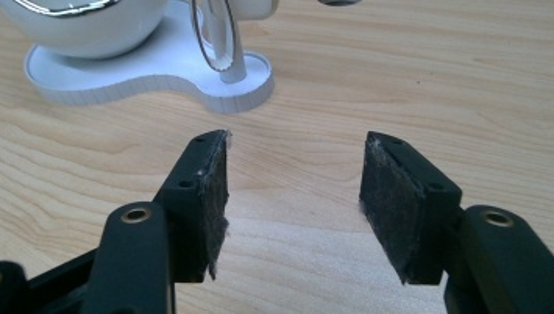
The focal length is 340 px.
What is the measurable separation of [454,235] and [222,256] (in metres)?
0.124

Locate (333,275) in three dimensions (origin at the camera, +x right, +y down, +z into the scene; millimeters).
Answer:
(26, 56, 162)

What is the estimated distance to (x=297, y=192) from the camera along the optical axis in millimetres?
195

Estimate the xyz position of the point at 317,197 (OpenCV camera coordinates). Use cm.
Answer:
(2.3, 2.3, 19.1)

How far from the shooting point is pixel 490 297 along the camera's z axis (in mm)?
57

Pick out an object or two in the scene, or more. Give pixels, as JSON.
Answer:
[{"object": "metal ring", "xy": [211, 33]}]

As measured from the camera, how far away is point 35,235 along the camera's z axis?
19.2 centimetres

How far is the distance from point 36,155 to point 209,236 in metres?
0.221

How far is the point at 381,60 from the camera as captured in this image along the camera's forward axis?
0.880 feet

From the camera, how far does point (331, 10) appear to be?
33.1cm

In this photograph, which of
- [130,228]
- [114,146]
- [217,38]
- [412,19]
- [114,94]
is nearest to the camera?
[130,228]

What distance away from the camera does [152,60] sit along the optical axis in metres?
0.279

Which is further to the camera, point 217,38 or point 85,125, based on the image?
point 85,125

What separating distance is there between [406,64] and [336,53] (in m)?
0.056

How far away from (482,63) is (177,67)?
234 millimetres

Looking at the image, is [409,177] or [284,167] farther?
[284,167]

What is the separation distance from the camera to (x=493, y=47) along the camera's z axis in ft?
0.868

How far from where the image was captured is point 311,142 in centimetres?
21.9
